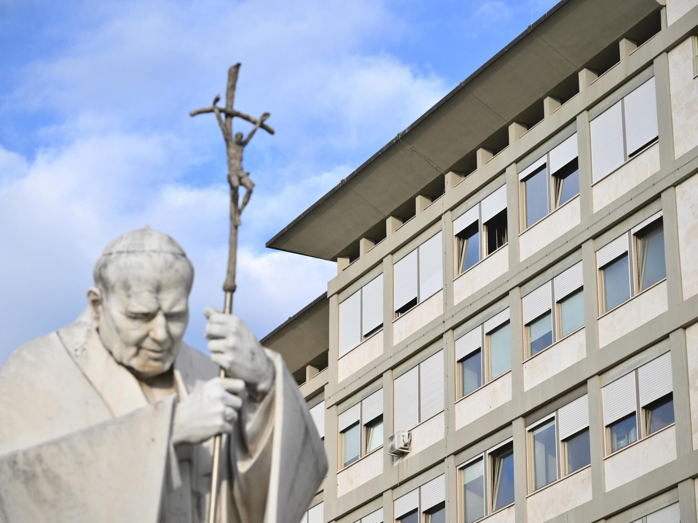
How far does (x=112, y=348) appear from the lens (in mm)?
8889

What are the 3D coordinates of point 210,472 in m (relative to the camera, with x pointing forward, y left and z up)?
(8.87, 0.74, -1.13)

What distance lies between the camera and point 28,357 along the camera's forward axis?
8901 millimetres

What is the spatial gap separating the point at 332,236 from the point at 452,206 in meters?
6.02

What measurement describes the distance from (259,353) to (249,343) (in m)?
0.13

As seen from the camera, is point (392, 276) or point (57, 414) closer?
point (57, 414)

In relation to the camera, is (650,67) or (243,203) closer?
(243,203)

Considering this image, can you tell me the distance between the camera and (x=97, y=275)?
890 cm

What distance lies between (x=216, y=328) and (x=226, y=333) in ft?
0.18

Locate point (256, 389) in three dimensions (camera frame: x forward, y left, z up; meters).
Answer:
(8.68, 0.48, -0.67)

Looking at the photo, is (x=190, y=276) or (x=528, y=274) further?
(x=528, y=274)

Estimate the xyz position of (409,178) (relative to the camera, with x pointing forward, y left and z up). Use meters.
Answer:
(49.20, -1.80, 2.45)

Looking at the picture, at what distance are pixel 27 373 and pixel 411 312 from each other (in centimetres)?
4024

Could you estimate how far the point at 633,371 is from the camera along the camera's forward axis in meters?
38.9

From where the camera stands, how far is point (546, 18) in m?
42.4

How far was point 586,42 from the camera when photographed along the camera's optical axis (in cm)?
4293

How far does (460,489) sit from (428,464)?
1531 millimetres

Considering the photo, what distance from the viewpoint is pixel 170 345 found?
28.8ft

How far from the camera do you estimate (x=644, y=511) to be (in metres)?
37.4

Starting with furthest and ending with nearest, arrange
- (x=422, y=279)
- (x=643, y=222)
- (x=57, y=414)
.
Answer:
(x=422, y=279) > (x=643, y=222) > (x=57, y=414)

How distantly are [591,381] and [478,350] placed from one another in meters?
5.68

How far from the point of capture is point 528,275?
43.7 metres

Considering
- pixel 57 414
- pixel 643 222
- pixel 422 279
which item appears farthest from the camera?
pixel 422 279
